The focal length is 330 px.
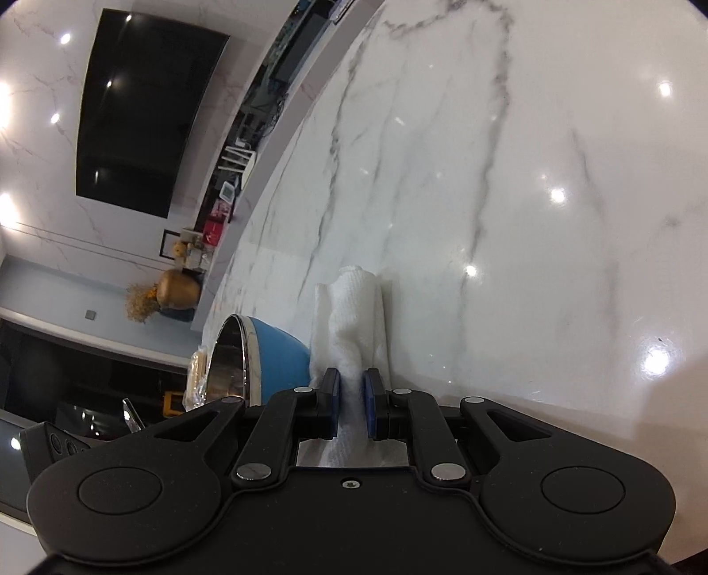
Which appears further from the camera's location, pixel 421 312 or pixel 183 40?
pixel 183 40

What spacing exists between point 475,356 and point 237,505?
0.329ft

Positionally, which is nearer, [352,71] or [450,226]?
[450,226]

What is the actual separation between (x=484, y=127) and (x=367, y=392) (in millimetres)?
133

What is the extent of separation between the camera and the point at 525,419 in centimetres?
7.4

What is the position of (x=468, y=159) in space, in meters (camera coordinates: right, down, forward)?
(0.056, -0.068, 0.144)

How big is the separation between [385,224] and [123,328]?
2.733m

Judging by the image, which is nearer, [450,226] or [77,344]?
[450,226]

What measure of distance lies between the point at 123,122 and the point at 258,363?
178.0cm

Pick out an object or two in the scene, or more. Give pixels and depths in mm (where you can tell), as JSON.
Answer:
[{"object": "cloth", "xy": [354, 322], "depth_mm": 145}, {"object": "marble wall", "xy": [40, 176]}, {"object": "dark screen", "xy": [141, 115], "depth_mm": 1192}]

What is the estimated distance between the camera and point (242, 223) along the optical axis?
5.470 ft

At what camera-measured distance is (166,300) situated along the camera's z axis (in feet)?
7.043

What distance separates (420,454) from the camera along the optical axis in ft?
0.206

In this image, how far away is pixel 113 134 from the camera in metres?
1.219

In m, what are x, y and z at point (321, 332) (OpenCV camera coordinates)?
(-0.014, 0.015, 0.151)

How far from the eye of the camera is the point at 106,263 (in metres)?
2.016

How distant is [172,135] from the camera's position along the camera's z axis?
1329 millimetres

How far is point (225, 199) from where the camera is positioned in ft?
5.866
